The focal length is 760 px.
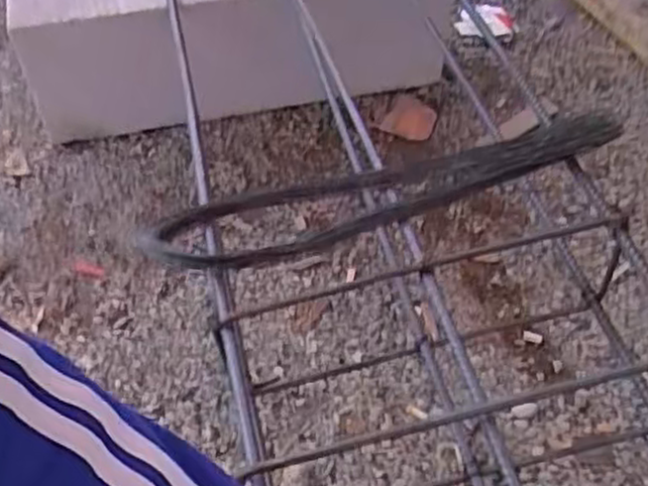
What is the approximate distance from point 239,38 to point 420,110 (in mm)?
291

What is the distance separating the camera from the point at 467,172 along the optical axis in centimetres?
67.0

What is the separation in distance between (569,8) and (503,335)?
2.491 ft

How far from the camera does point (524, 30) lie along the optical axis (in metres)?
1.313

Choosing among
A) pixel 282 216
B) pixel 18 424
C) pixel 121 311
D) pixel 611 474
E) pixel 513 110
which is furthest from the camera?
pixel 513 110

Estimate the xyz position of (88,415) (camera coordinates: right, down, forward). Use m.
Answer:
(-0.099, 0.072, 0.317)

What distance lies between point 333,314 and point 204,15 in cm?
44.4

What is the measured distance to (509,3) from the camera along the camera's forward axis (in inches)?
53.81

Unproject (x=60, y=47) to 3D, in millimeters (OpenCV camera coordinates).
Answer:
(-359, -266, 1053)

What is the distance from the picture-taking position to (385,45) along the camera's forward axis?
1.226 metres

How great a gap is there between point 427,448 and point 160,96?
0.614 m

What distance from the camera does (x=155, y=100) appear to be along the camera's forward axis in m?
1.090

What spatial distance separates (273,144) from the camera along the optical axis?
1122mm

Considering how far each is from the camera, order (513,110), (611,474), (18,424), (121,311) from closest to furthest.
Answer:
(18,424)
(611,474)
(121,311)
(513,110)

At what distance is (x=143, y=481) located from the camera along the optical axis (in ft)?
1.065

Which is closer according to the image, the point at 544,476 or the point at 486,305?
the point at 544,476

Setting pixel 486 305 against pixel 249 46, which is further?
pixel 249 46

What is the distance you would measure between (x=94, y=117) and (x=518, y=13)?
749 mm

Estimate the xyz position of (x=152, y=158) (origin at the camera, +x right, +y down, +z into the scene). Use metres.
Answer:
(-0.244, -0.120, 1.088)

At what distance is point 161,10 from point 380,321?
0.478 meters

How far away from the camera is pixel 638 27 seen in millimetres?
1218

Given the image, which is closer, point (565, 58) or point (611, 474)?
point (611, 474)

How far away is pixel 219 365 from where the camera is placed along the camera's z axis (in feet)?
2.836
